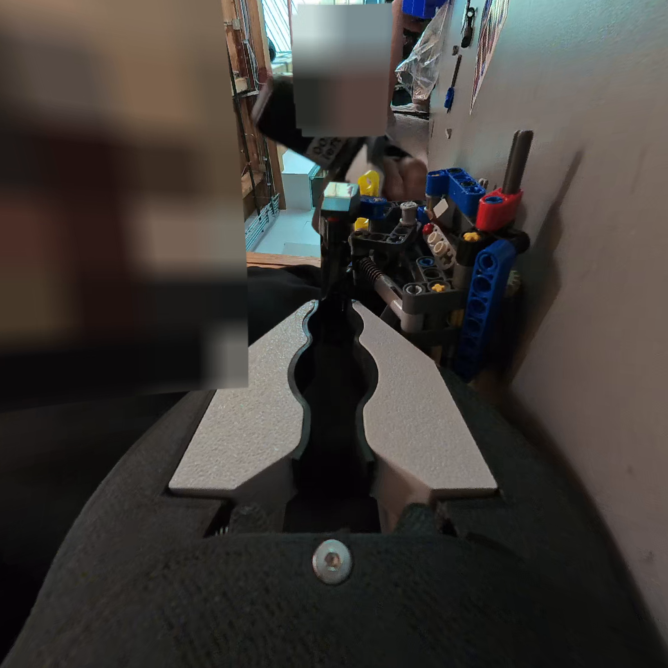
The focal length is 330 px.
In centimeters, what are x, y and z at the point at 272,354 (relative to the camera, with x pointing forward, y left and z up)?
(9.9, 1.9, -0.6)

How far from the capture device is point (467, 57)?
317 mm

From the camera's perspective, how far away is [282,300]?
376mm

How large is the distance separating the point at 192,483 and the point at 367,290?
0.10 meters

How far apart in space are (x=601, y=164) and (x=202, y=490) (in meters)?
0.11

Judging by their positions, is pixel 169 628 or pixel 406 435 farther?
pixel 406 435

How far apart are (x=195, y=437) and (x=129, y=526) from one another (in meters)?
0.02

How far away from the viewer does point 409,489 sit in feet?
0.22

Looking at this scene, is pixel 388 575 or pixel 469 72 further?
pixel 469 72

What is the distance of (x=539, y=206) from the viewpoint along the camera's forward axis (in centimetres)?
10.7

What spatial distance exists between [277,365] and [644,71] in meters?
0.10

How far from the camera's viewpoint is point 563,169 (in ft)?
0.31

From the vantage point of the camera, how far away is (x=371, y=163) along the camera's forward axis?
230 millimetres

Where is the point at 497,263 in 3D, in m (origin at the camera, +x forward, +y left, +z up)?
(0.094, -0.046, 0.020)

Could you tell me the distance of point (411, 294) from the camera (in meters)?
0.11

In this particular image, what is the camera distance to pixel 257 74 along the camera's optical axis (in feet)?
14.94

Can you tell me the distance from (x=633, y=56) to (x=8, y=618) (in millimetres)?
394

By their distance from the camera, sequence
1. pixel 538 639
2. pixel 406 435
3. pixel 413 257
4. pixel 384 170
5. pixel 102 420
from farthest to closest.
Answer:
pixel 102 420, pixel 384 170, pixel 413 257, pixel 406 435, pixel 538 639

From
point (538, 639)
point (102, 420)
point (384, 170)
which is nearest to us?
point (538, 639)

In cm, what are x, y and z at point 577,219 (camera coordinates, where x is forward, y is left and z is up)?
(8.4, -6.1, 2.9)

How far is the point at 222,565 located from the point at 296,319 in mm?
77

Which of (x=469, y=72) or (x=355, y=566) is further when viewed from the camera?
(x=469, y=72)

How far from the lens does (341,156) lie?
30.2cm
